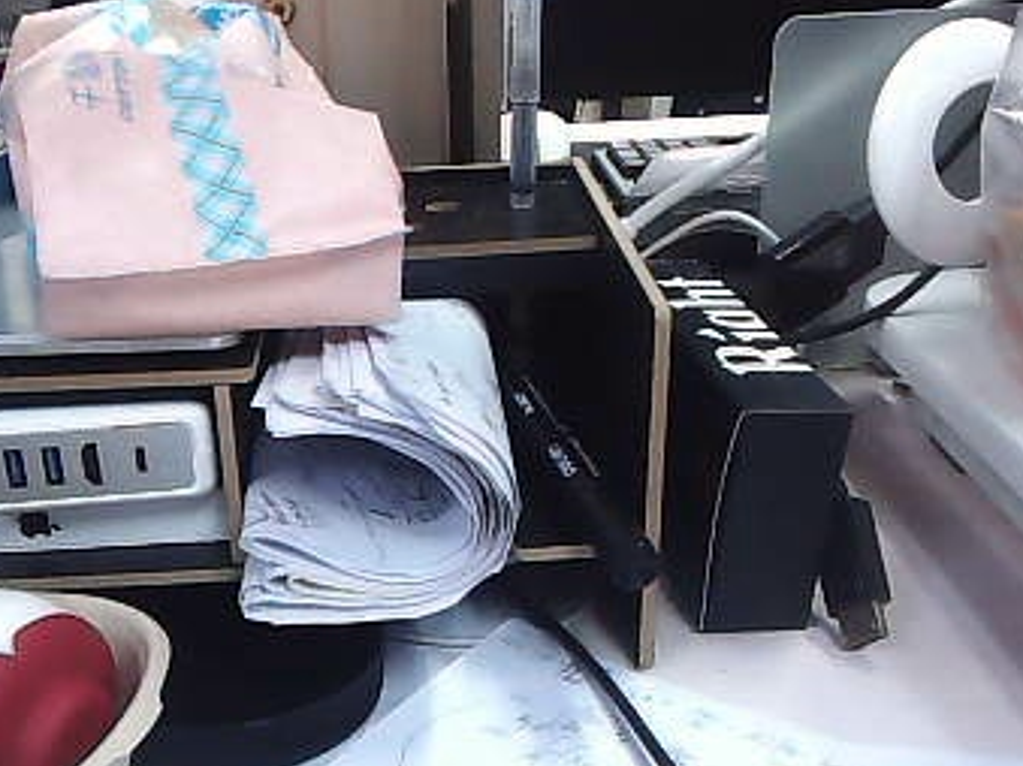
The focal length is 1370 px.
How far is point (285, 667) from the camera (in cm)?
41.3
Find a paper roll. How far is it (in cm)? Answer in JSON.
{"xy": [958, 55], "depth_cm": 52.2}
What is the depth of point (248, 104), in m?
0.396
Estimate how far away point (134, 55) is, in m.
0.408
